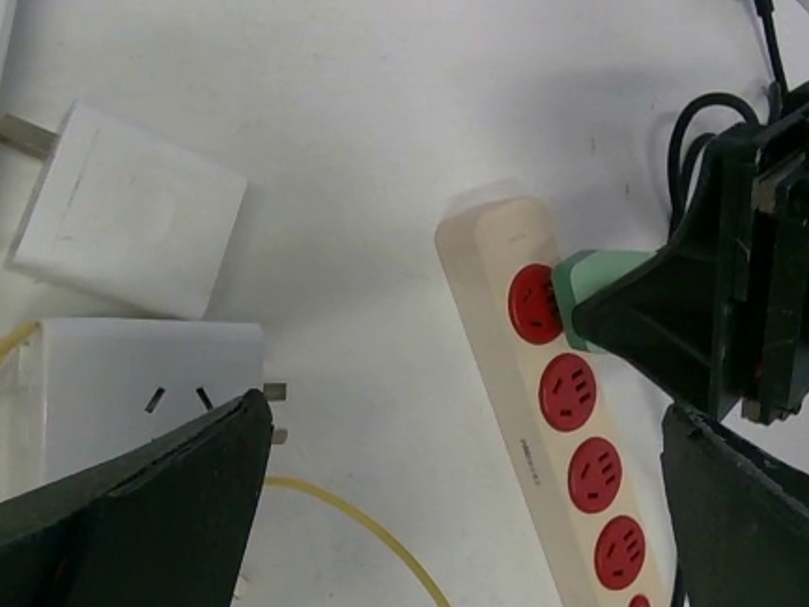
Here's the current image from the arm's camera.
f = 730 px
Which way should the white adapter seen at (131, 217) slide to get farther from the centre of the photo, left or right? Left
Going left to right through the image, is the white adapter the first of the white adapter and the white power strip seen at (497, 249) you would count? Yes
